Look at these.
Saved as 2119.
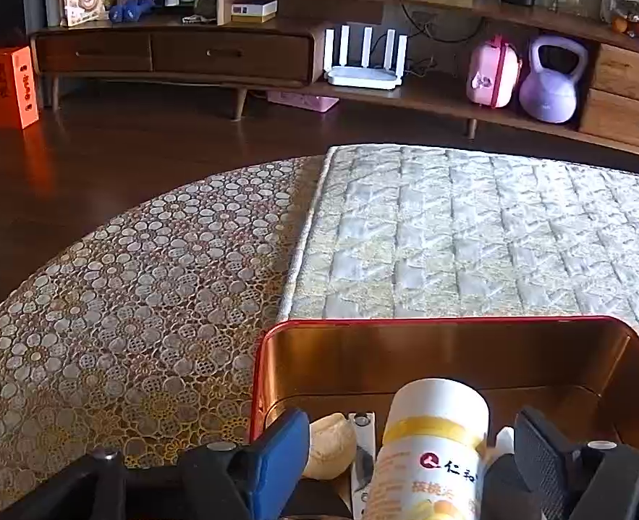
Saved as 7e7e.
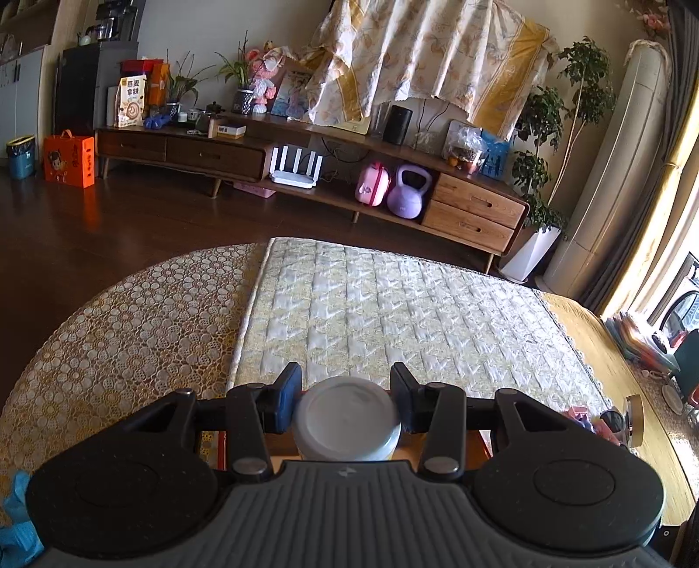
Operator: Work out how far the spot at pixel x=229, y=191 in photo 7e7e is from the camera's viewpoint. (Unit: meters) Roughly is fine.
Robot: Depth: 1.7 m.
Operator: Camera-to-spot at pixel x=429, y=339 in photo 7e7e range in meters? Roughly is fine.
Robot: Depth: 0.4 m.
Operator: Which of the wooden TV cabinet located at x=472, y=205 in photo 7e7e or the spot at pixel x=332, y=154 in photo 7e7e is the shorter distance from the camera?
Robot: Going with the wooden TV cabinet located at x=472, y=205 in photo 7e7e.
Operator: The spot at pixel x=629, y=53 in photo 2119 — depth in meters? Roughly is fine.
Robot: It's about 1.3 m away.
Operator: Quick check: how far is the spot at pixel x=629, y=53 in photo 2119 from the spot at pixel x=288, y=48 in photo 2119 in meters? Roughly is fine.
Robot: Approximately 1.0 m.
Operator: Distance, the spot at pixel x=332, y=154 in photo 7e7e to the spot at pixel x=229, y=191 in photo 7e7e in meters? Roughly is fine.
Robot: Looks like 0.6 m.
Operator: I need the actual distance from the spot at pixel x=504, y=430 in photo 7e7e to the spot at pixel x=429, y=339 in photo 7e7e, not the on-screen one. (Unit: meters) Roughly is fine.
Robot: roughly 0.3 m
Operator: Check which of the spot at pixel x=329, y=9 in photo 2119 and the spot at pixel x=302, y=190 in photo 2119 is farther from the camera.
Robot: the spot at pixel x=329, y=9 in photo 2119
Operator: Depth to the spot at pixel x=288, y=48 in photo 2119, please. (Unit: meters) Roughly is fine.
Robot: Roughly 1.6 m.
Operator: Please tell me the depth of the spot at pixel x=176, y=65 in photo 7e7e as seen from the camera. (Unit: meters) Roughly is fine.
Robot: Around 1.5 m.
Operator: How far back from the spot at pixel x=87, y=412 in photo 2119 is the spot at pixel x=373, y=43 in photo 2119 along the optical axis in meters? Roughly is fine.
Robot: 1.4 m, approximately.
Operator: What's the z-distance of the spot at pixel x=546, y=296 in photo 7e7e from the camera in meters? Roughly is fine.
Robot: 0.6 m or so.
